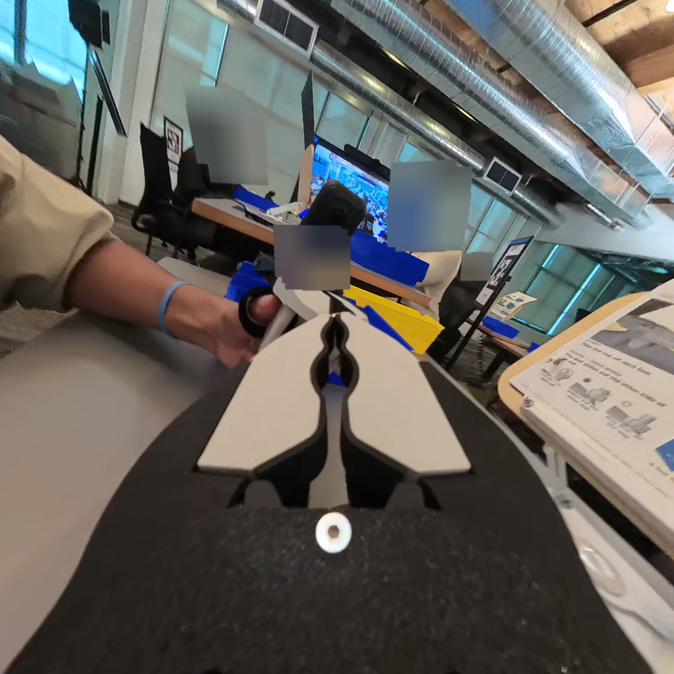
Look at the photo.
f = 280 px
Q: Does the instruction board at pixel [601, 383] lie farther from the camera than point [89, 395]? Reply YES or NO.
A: YES
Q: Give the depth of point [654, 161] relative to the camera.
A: 291.6 centimetres
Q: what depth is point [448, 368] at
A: 130.5 centimetres
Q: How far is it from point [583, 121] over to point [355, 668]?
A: 426.7 centimetres
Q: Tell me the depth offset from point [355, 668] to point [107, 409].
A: 21.9 centimetres
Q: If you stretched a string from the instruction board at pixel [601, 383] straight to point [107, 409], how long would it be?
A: 50.4 centimetres
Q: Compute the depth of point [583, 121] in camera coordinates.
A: 279.3 centimetres
